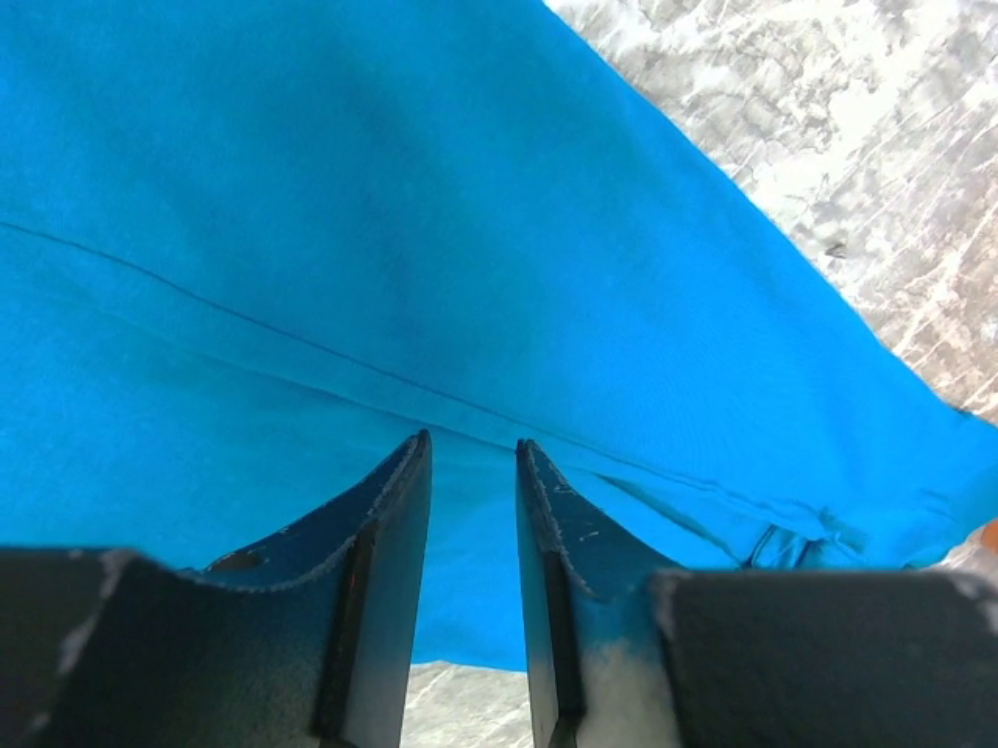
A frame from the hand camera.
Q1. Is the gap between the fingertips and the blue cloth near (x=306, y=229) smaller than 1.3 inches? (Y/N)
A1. N

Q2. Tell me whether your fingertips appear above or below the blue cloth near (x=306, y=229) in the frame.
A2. below

